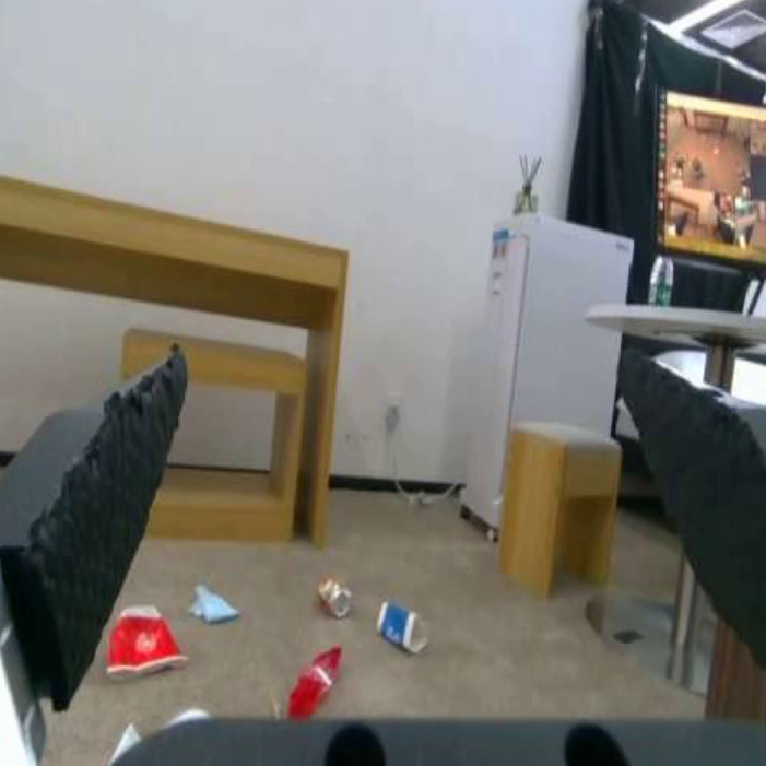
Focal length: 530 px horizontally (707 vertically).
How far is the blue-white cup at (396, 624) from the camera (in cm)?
125.6
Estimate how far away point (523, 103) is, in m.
2.685
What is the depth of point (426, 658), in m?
1.289
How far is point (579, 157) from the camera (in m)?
2.786
